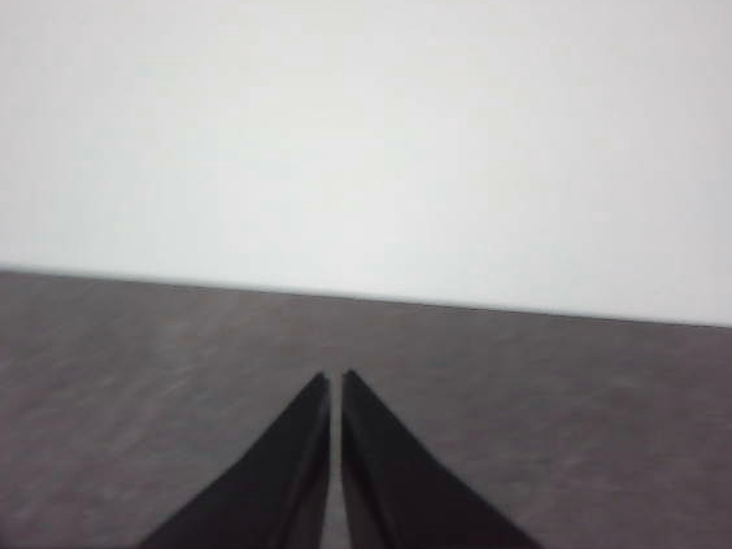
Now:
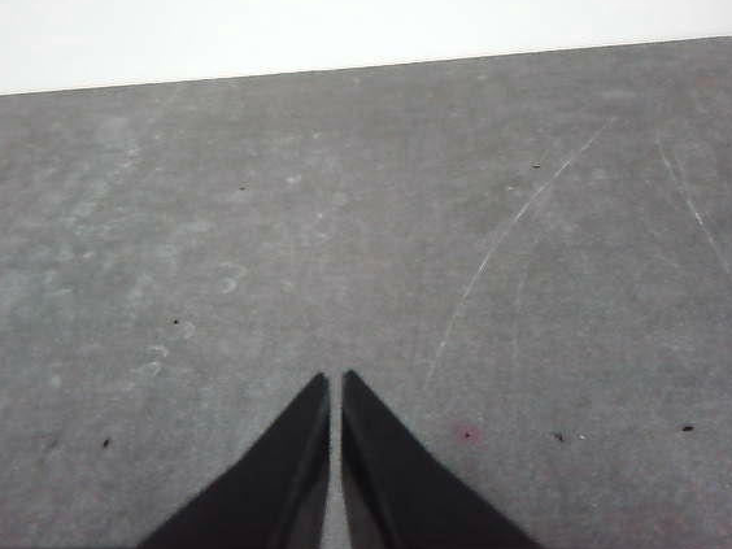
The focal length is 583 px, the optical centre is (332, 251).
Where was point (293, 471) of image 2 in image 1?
on the gripper
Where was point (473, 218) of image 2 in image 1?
hidden
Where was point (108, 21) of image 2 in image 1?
[183, 232]
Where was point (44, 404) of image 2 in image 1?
out of view
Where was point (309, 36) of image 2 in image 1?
[353, 269]
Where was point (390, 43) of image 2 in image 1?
[423, 285]
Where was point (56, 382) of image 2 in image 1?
out of view
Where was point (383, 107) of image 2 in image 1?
[411, 354]
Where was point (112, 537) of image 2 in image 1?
out of view
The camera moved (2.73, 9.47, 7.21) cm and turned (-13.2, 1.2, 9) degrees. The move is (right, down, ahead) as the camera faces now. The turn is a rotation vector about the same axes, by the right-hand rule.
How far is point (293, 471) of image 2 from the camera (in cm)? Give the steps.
Match in image 1: it moves with the camera, so can't triangulate
Depth ≈ 8.2 cm
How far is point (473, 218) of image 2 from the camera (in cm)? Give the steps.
Match in image 1: hidden, so can't triangulate
Depth ≈ 39.6 cm
